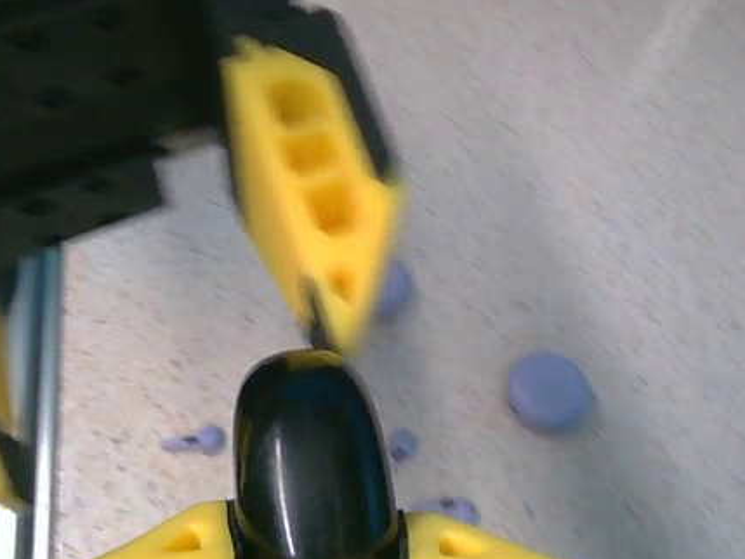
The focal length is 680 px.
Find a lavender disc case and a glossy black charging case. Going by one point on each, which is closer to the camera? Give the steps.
Lavender disc case: at (549, 391), depth ≈ 39.4 cm
Glossy black charging case: at (311, 514), depth ≈ 7.8 cm
Comparison: 7.8 < 39.4
Closer: glossy black charging case
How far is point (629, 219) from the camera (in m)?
0.492
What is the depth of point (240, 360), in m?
0.418
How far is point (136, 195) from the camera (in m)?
0.176
